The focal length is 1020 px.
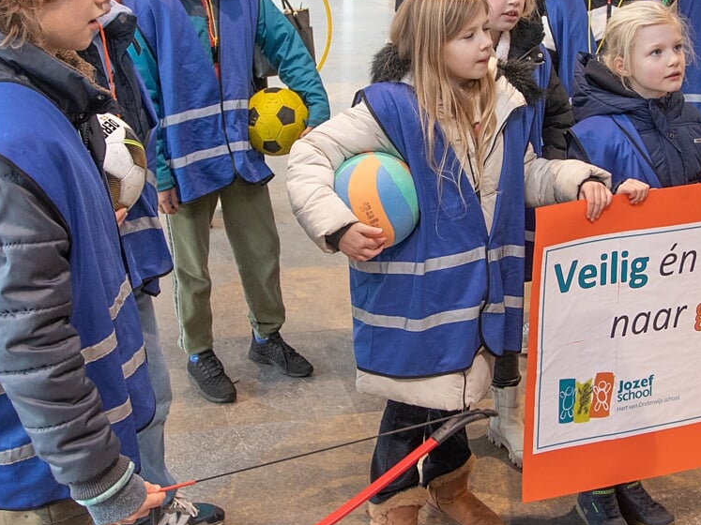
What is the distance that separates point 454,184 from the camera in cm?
224

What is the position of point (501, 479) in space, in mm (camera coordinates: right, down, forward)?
(432, 622, 2995)

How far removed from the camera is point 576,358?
2.32 meters

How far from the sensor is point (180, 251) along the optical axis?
131 inches

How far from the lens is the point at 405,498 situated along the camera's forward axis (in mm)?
2534

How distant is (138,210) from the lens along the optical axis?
239 cm

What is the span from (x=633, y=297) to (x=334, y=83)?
18.9ft

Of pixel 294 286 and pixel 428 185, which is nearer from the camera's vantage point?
pixel 428 185

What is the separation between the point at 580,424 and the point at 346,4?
1088 cm

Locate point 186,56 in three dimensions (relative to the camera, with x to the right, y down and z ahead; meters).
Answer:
(-0.50, -0.63, 3.06)

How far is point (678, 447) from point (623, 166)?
0.69 m

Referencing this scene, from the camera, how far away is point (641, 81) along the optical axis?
8.35 feet

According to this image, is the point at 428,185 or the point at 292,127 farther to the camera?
the point at 292,127

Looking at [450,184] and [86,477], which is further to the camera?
[450,184]

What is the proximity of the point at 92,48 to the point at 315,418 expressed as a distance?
1.52 meters

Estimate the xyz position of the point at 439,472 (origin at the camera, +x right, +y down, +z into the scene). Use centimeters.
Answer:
(22, 53, 263)

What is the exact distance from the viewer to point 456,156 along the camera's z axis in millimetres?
2248

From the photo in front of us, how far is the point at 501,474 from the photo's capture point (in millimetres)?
3022

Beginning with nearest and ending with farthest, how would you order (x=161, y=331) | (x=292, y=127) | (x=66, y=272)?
(x=66, y=272), (x=292, y=127), (x=161, y=331)

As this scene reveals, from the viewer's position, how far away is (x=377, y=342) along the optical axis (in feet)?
7.65

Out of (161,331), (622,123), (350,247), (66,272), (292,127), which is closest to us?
(66,272)

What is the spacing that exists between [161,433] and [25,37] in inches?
46.4

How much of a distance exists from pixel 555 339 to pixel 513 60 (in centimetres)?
69
